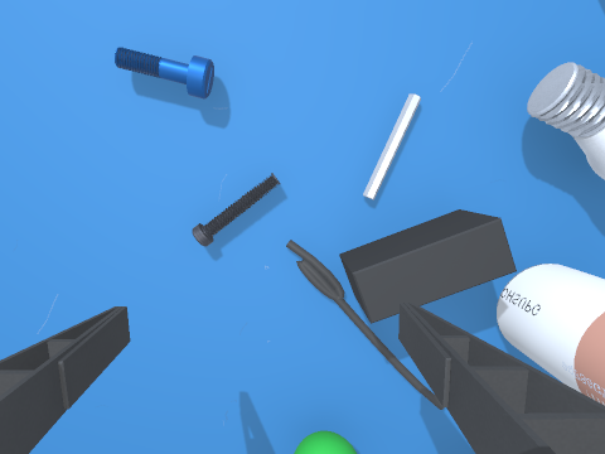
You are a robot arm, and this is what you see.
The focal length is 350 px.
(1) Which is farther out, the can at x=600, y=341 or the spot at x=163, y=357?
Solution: The spot at x=163, y=357, it's more distant.
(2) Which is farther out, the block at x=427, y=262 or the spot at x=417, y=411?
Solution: The spot at x=417, y=411, it's more distant.
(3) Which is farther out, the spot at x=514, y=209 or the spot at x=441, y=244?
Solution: The spot at x=514, y=209, it's more distant.
